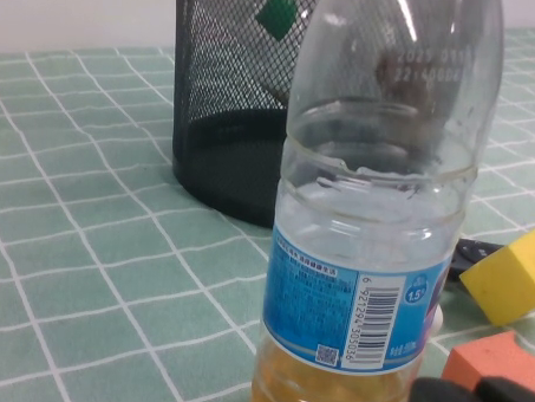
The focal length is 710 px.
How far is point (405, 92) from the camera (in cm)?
20.7
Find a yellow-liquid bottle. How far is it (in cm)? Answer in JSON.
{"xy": [373, 224], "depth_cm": 22.1}
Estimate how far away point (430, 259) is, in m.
0.230
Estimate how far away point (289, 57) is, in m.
0.487
